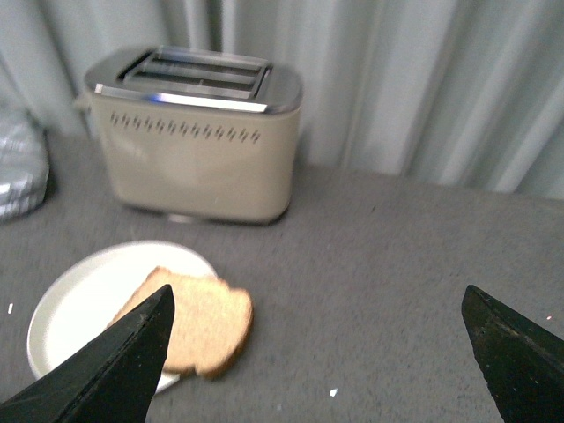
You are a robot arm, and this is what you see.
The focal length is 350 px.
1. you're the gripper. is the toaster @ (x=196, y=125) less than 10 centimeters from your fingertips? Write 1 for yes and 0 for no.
0
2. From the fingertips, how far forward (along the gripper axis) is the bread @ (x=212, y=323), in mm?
around 166 millimeters
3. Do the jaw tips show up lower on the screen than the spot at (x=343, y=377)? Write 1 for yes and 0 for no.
0
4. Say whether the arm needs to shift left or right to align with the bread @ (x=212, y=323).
left
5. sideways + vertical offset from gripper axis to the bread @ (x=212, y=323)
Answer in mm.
76 millimeters to the left, 191 millimeters down
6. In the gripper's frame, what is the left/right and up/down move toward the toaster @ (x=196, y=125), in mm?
104 millimeters to the left, 38 millimeters down
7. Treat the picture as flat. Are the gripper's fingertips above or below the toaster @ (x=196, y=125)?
below
